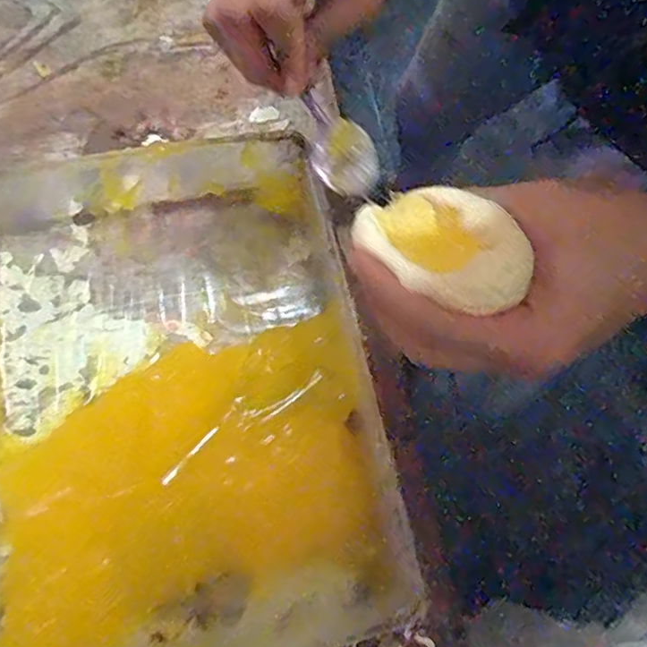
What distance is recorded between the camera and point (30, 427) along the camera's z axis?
40.4cm

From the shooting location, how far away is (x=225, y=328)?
0.433m

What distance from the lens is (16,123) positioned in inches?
19.10

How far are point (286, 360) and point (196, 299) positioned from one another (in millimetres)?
93

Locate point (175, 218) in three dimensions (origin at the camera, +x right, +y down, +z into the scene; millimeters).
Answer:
(-129, -93, 464)

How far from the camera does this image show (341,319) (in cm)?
42.5

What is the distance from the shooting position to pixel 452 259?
0.230 metres

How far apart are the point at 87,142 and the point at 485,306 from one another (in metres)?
0.419

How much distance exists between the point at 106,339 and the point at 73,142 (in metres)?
0.195

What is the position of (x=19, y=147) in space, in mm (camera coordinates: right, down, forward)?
(-275, -161, 475)

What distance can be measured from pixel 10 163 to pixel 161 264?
173 millimetres

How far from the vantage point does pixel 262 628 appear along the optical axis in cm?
37.9

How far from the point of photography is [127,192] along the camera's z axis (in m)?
0.451

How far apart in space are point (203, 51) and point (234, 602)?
0.489m

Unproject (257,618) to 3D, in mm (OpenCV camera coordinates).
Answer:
(-46, 206, 381)

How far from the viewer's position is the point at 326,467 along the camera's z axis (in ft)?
1.322

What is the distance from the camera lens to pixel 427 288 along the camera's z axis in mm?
230

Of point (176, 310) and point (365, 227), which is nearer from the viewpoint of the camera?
point (365, 227)

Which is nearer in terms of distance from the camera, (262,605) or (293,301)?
(262,605)

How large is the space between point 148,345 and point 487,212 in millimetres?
299

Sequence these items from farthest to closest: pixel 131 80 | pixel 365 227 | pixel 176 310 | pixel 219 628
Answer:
pixel 131 80 → pixel 176 310 → pixel 219 628 → pixel 365 227

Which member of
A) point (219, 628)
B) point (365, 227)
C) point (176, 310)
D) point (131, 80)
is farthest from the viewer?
point (131, 80)
